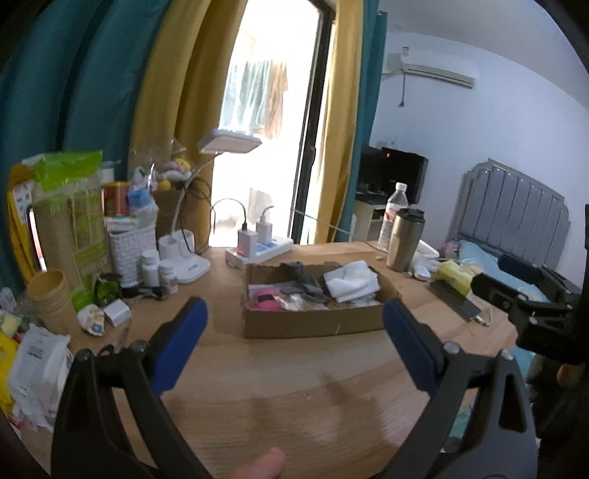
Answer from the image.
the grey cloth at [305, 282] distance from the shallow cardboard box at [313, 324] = 9.3 cm
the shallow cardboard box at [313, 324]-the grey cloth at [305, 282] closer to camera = The shallow cardboard box
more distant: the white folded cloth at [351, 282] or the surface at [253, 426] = The white folded cloth at [351, 282]
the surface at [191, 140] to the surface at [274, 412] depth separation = 33.2 cm
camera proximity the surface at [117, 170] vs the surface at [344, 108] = The surface at [117, 170]
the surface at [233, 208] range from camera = 226.9 cm
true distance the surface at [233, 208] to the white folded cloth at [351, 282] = 203.7 cm
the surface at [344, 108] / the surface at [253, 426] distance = 124.7 cm
